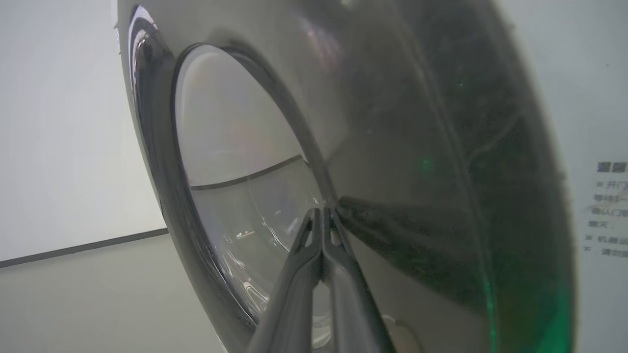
Prompt: Find the depth of the spot at pixel (127, 309). Round it. Reply in plain English.
Response: The estimated depth of the spot at pixel (127, 309) from the camera is 79 centimeters.

Prompt: Find the depth of the spot at pixel (170, 333). Round it. Reply in plain English.
Response: The estimated depth of the spot at pixel (170, 333) from the camera is 69 centimeters.

Prompt: Tell me how far it is between the spot at pixel (127, 309) and the spot at pixel (170, 333). Round it. Reply in plain English.
Response: The distance separating the spot at pixel (127, 309) and the spot at pixel (170, 333) is roughly 23 centimeters.

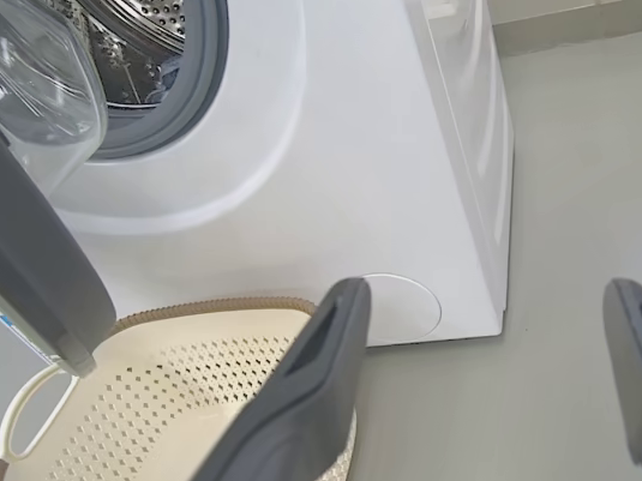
Prompt: Find the depth of the spot at pixel (534, 257). Round it. Reply in plain English.
Response: The estimated depth of the spot at pixel (534, 257) from the camera is 66 centimeters.

Prompt: Find the depth of the washing machine at (373, 71). Round it. Reply in plain English.
Response: The estimated depth of the washing machine at (373, 71) from the camera is 42 centimeters.

Prompt: Tell me how far it is between the spot at pixel (207, 403) and the washing machine at (373, 71). Round it. Reply in plain English.
Response: The distance separating the spot at pixel (207, 403) and the washing machine at (373, 71) is roughly 43 centimeters.

